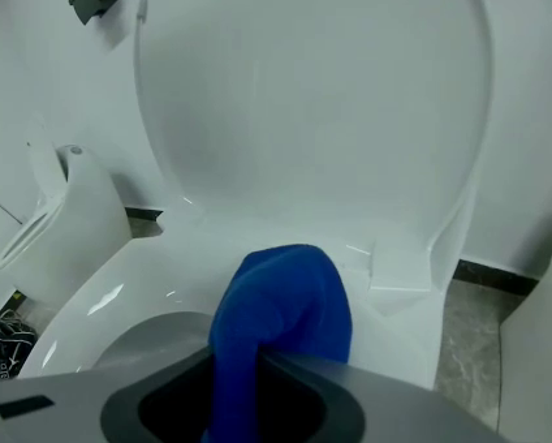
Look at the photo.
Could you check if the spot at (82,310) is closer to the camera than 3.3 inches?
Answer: no
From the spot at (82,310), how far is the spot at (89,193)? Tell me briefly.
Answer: It comes to 27.9 inches.
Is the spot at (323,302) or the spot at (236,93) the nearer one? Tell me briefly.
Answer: The spot at (323,302) is nearer the lens.
